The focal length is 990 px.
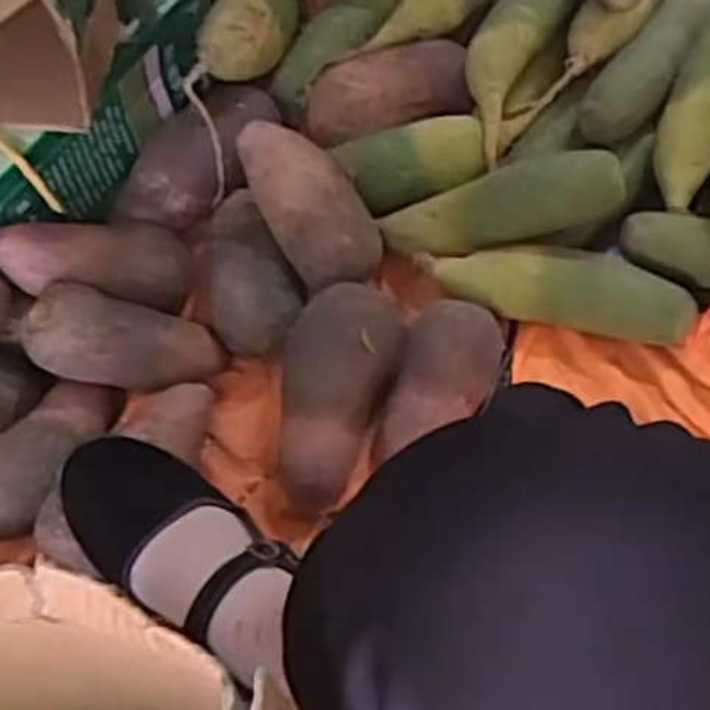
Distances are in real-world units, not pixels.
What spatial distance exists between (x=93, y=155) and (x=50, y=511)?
0.295 metres

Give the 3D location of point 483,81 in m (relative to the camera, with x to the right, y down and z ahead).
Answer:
(0.105, -0.221, 0.812)

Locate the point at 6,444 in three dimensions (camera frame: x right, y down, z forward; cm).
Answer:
(-23.5, 6.0, 66.6)

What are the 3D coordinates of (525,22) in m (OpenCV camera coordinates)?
(0.139, -0.270, 0.817)

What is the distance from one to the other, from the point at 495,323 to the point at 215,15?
327 millimetres

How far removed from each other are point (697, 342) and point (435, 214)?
0.728ft

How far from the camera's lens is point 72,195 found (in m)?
0.785

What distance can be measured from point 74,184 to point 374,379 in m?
0.293

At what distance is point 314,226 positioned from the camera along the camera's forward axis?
28.65 inches

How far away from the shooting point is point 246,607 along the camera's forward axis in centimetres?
54.2

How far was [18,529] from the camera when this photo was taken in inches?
26.24

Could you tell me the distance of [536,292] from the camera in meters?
0.744

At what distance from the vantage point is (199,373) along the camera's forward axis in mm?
744

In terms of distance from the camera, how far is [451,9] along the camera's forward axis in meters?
0.859

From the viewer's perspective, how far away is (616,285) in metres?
0.746

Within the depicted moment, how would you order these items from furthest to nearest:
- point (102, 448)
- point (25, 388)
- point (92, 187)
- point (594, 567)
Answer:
point (92, 187) > point (25, 388) > point (102, 448) > point (594, 567)

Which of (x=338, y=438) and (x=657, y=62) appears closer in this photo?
(x=338, y=438)

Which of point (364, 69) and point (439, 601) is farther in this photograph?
point (364, 69)

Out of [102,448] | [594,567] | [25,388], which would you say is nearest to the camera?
[594,567]

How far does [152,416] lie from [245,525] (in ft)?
0.389

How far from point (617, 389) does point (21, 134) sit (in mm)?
477

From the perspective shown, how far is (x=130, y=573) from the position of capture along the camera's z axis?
591mm
